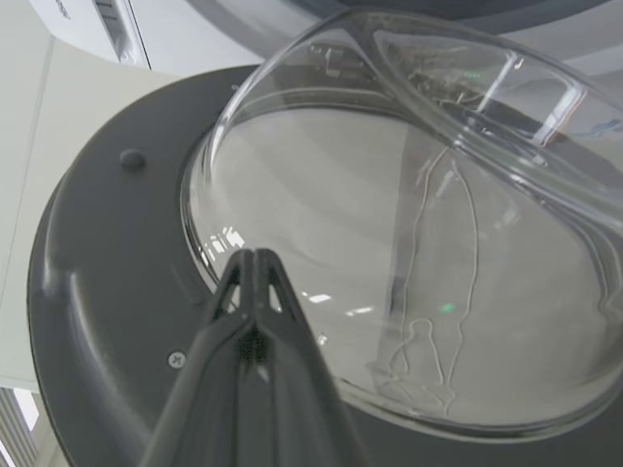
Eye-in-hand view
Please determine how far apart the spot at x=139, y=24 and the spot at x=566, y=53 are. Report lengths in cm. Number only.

42.2

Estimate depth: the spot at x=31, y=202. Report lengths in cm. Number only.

97.8

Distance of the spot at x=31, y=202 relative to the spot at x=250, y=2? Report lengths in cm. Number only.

92.5

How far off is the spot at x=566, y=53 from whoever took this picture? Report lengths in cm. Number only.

42.0

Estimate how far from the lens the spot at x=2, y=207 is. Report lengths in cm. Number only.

95.8

